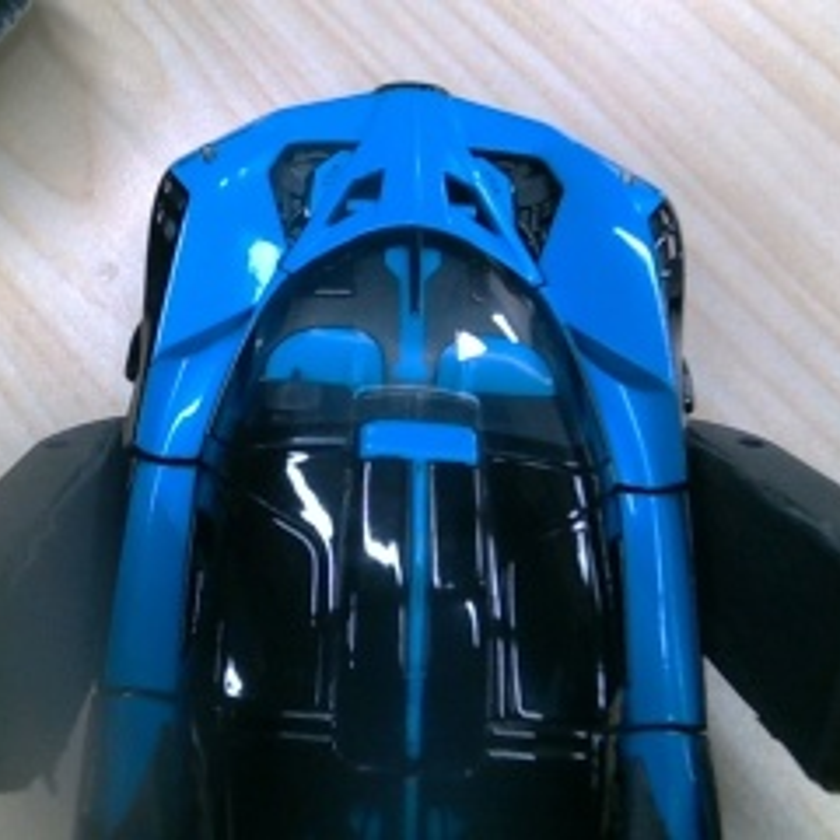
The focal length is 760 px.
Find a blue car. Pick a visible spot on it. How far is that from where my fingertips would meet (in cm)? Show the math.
Where the fingertips would meet: pixel (387, 477), depth: about 11.2 cm
Blue car: pixel (404, 666), depth: about 6.7 cm
Forward = object depth - fingertip depth = 6.7 - 11.2 = -4.5 cm
Right of the fingertips: about -0.2 cm
Down from the fingertips: about 1.4 cm
Total distance = sqrt(forward^2 + right^2 + down^2) = sqrt((-4.5)^2 + (-0.2)^2 + 1.4^2) = 4.7 cm
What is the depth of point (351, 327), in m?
0.08
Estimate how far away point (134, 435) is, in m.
0.08
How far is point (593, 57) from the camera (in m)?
0.14
